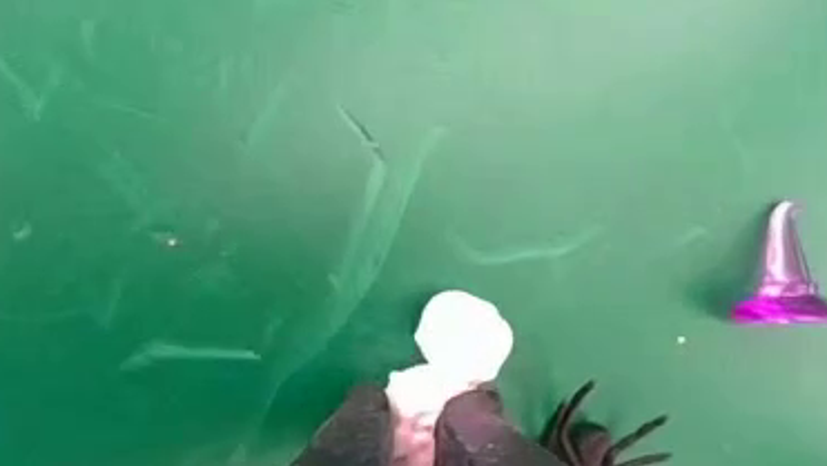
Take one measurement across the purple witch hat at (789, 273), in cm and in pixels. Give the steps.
True size ~ 2.1 cm
Opposite edges: (787, 201), (791, 321)
Size in pixels = sqrt((791 - 787)**2 + (321 - 201)**2) = 120 px
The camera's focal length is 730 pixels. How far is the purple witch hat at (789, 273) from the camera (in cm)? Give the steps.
Distance = focal length * true size / size in pixels = 730 * 2.1 / 120 = 12.8 cm
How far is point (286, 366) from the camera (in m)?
0.105
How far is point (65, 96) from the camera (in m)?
0.087
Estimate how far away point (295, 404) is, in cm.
10.7
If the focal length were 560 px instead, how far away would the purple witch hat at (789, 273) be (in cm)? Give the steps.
Distance = focal length * true size / size in pixels = 560 * 2.1 / 120 = 9.8 cm
